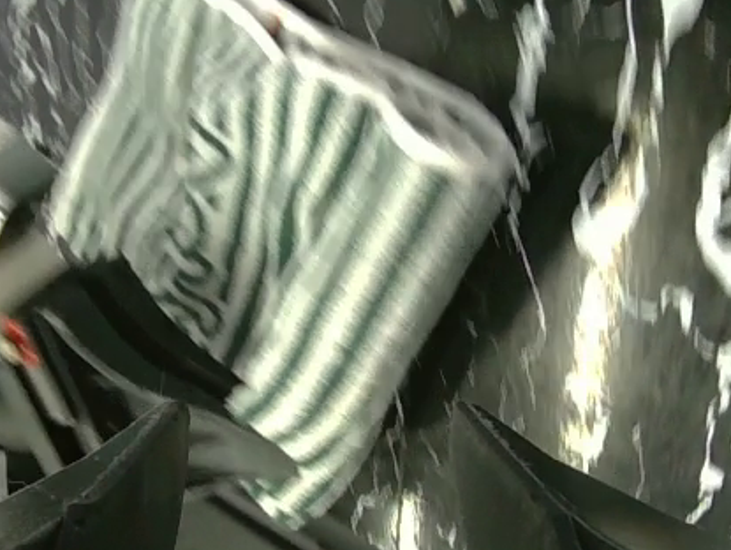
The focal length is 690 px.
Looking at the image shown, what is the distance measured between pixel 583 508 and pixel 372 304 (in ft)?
0.53

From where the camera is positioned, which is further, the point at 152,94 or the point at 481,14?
the point at 152,94

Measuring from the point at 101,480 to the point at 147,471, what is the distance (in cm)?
1.8

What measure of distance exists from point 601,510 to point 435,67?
0.716ft

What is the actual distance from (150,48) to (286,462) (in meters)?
0.23

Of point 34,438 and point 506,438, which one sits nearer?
point 506,438

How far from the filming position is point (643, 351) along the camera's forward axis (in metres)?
0.24

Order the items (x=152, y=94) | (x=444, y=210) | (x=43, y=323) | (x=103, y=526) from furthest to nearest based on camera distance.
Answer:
(x=152, y=94) > (x=43, y=323) > (x=444, y=210) > (x=103, y=526)

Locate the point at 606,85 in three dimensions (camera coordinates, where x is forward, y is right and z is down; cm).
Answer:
(23.3, 7.8, -6.1)

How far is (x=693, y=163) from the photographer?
220mm

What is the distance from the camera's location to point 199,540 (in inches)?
18.17

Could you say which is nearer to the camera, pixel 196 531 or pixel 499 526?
pixel 499 526

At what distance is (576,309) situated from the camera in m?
0.25

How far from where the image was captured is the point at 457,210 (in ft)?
0.78

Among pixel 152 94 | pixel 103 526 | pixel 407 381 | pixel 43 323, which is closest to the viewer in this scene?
pixel 103 526

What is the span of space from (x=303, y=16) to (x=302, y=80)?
0.04 m

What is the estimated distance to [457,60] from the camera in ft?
0.88

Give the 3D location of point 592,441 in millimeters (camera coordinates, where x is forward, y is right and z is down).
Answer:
(258, 85, 62)

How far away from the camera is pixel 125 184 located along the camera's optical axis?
394 mm

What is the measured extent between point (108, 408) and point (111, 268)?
6.1cm

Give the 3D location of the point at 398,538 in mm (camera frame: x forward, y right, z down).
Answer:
(335, 16, 131)

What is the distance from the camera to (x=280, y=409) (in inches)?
10.49

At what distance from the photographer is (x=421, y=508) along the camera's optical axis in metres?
0.32
